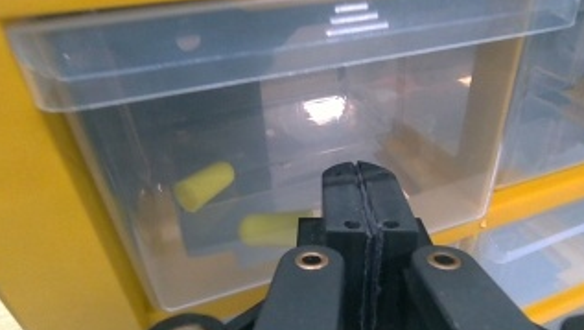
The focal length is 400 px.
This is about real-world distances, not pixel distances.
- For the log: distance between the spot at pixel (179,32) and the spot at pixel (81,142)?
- Close to 3.4 cm.
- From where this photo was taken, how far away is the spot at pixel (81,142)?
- Roughly 9.0 cm from the viewpoint.
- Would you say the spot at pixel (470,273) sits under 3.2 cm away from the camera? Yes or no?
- No
